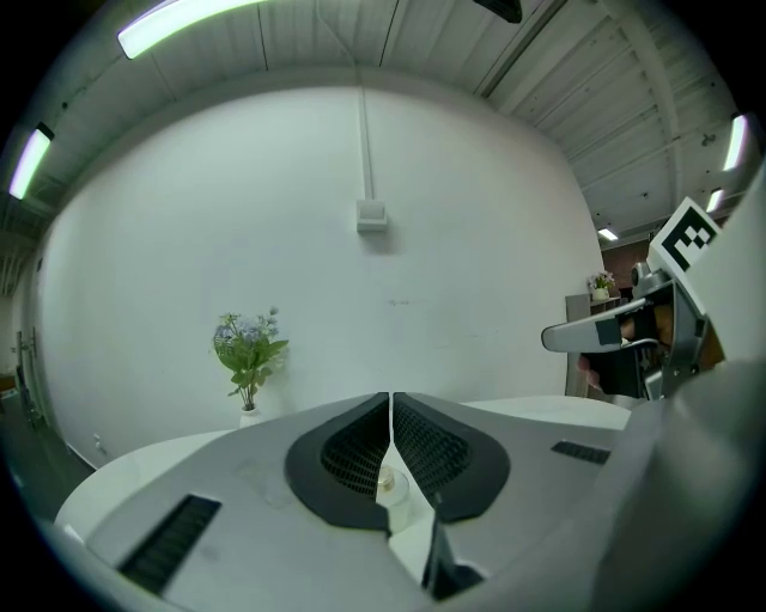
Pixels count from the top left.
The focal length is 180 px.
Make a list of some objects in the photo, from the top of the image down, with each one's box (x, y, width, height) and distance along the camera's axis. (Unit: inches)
potted plant: [213, 307, 75, 120], 11.0 in
white vase: [239, 406, 28, 22], 10.0 in

